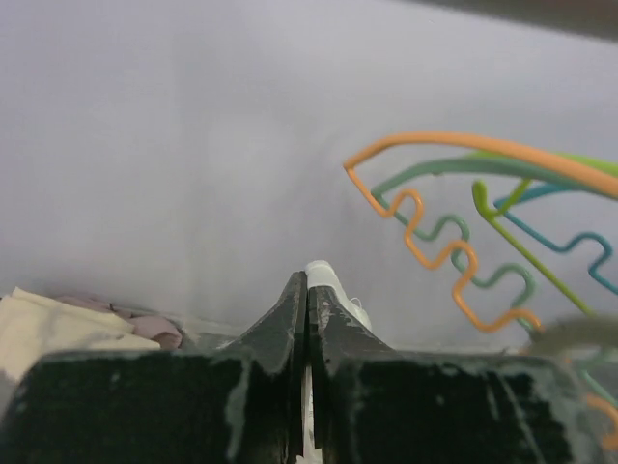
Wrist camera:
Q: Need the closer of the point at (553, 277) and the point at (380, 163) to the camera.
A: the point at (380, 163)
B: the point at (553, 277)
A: A
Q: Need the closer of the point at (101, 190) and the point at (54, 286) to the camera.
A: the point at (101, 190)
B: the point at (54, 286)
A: A
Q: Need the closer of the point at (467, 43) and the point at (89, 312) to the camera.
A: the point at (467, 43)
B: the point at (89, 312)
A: A
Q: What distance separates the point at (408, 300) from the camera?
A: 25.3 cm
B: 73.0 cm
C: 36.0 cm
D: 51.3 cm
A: D
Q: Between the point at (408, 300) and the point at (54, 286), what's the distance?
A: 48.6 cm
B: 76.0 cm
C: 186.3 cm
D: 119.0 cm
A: A
